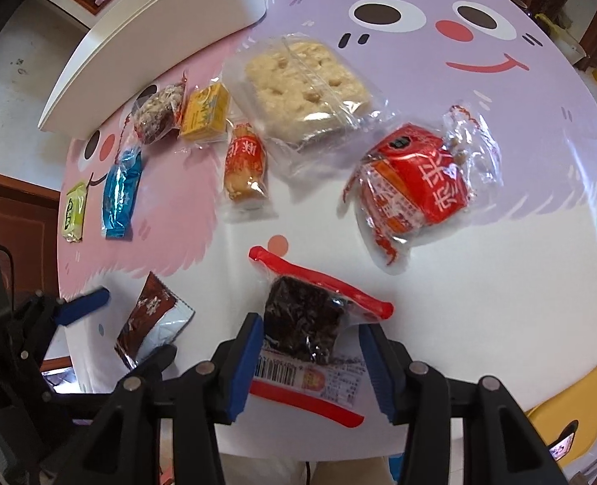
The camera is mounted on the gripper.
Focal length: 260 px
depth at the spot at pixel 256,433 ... 5 in
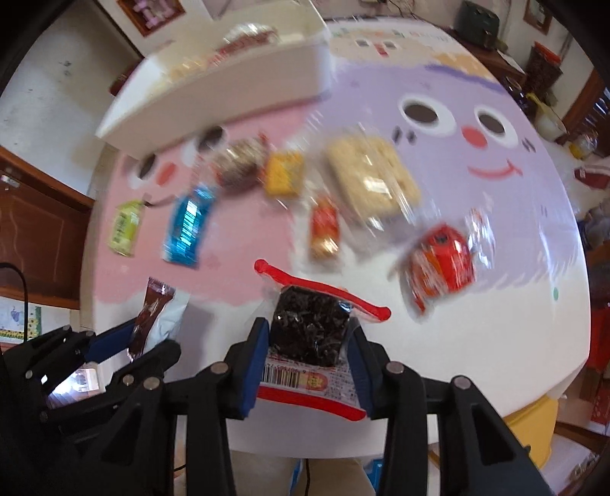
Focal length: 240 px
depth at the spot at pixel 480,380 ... 5 in
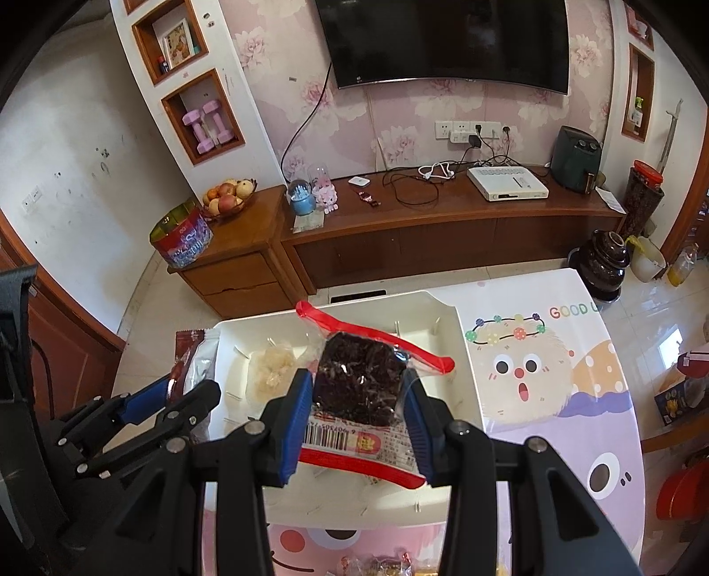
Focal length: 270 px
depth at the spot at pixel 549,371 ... 11 in
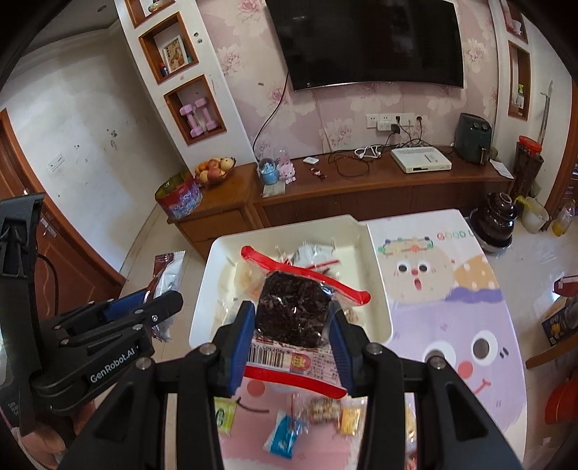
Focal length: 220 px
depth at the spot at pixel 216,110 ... 39 in
